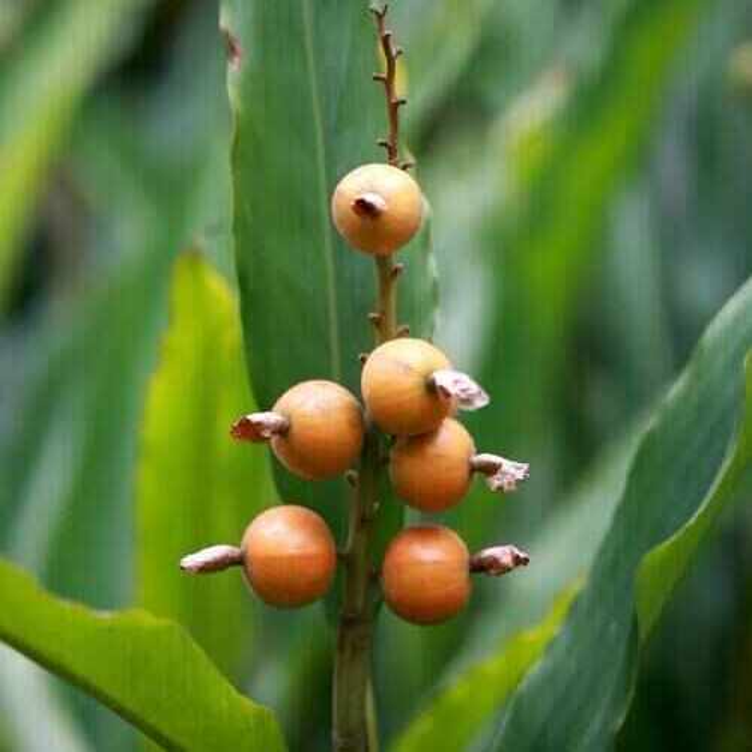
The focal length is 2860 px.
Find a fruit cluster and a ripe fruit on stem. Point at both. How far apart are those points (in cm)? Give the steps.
Fruit cluster: at (340, 435), depth ~ 36.3 cm
Ripe fruit on stem: at (277, 557), depth ~ 36.4 cm
Difference across the image ~ 1.7 cm
Depth difference = 36.4 - 36.3 = 0.1 cm
Straight-line distance = sqrt(difference across the image**2 + depth difference**2) = sqrt(1.7**2 + 0.1**2) = 1.7 cm
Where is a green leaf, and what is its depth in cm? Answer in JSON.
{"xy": [197, 465], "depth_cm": 50.5}
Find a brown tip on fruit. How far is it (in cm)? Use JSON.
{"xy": [212, 560], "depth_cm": 36.4}
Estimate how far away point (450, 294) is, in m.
0.649
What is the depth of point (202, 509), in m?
0.506
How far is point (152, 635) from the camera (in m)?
0.371
